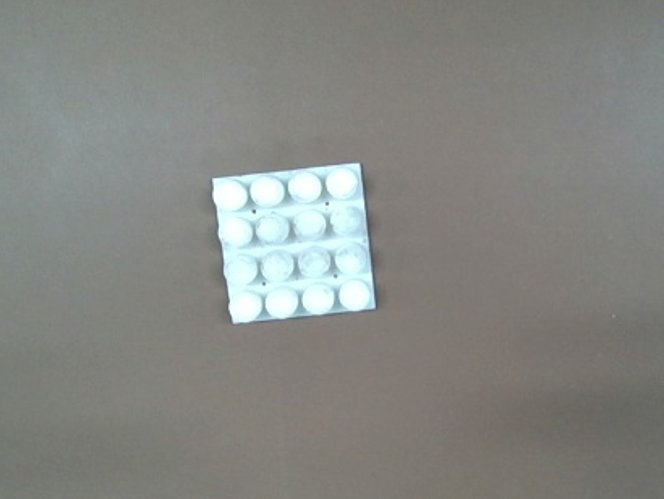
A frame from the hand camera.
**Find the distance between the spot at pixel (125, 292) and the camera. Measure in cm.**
Roughly 57.2 cm.

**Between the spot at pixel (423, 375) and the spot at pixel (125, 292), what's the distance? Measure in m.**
Estimated: 0.276 m.

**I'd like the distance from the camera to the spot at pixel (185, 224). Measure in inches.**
Roughly 22.2 in.

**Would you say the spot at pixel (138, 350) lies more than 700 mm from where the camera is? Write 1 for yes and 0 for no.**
0

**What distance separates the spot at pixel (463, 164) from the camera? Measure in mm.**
Maybe 539 mm.

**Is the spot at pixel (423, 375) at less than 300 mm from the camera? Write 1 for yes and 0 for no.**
0

